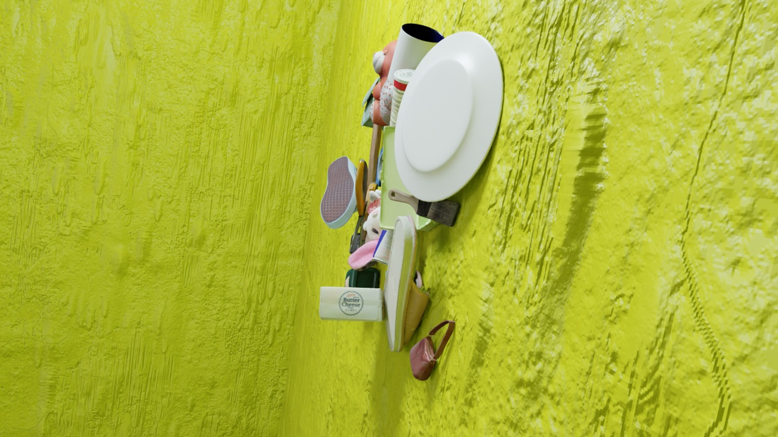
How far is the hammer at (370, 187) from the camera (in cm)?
125.8
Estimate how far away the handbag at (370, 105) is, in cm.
131.0
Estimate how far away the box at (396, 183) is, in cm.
92.1
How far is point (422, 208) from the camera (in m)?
0.835
